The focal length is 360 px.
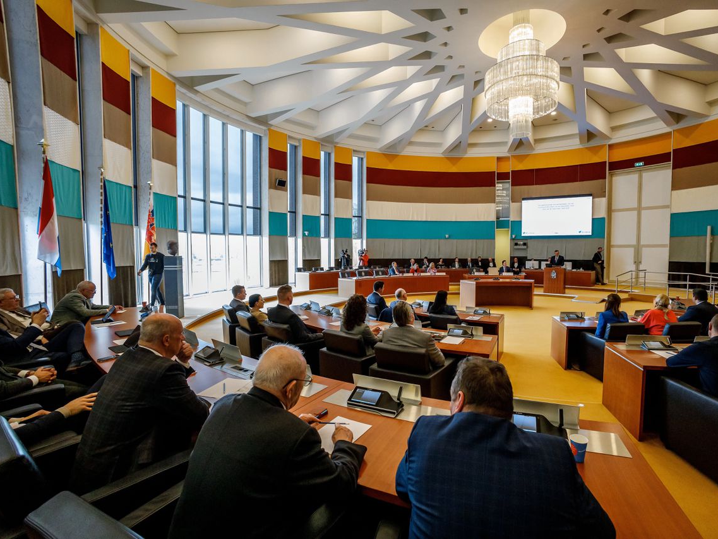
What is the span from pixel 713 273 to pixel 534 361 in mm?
10287

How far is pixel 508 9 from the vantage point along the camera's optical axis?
262 inches

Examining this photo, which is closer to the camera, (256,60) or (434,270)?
(256,60)

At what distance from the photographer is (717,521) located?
2230 millimetres

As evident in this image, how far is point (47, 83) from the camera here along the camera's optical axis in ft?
15.7

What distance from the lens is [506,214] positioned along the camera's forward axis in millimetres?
16376

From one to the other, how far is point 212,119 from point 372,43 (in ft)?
17.9

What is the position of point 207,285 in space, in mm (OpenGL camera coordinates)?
(-4581, -483, -10609)

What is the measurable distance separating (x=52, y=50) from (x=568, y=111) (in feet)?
43.4

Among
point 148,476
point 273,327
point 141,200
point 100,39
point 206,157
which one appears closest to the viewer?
point 148,476

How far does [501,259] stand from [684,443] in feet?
47.7

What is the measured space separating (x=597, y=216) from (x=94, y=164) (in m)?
16.5

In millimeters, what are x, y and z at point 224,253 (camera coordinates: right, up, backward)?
(-4164, 480, -10881)

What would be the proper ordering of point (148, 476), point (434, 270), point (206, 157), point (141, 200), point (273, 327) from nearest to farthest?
1. point (148, 476)
2. point (273, 327)
3. point (141, 200)
4. point (206, 157)
5. point (434, 270)

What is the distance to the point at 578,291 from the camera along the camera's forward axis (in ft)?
42.9

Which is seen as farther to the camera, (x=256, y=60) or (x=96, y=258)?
(x=256, y=60)

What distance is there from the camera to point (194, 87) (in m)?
8.89

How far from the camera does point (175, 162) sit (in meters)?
8.44

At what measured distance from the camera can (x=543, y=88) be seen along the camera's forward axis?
244 inches

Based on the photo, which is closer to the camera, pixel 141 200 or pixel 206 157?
pixel 141 200

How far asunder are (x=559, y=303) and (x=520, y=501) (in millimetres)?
11040

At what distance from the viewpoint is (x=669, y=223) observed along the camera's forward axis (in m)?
12.9

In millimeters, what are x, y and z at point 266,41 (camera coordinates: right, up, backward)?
(-2171, 5343, -8302)
